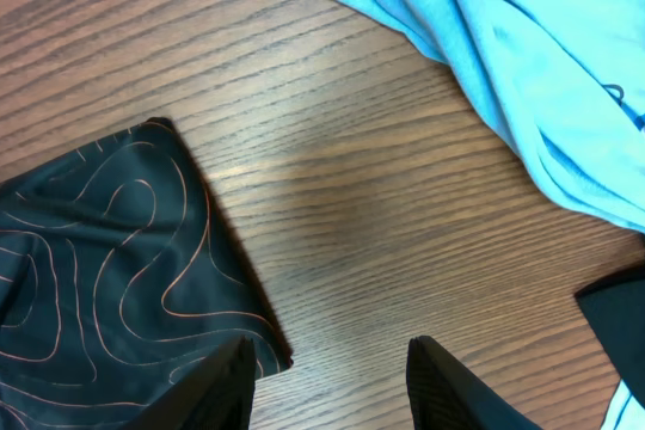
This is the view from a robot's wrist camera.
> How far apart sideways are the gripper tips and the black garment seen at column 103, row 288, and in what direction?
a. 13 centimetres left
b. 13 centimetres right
a
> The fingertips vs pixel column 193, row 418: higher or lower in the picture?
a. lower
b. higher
b
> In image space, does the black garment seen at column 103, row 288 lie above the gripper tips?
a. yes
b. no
a
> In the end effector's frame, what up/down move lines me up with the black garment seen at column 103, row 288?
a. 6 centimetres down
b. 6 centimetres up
a
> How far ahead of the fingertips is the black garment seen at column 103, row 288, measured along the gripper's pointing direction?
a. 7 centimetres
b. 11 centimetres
b
